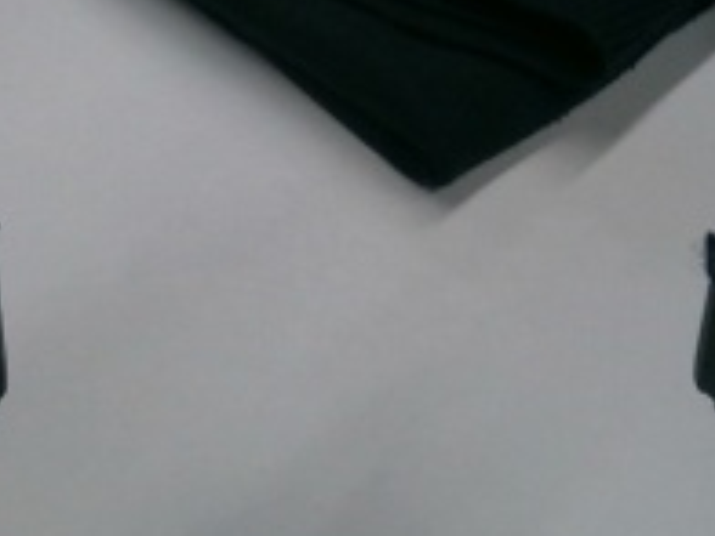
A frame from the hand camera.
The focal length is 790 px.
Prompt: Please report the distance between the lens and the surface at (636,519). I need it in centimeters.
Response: 18.1 cm

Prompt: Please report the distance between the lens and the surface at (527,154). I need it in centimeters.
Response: 25.4 cm

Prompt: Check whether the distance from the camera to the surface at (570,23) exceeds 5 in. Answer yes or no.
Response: yes

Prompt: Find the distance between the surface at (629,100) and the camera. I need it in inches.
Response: 10.9 in

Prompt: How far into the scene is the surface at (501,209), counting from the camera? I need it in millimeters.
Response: 238 mm

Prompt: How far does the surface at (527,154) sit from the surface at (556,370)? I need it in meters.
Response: 0.079 m

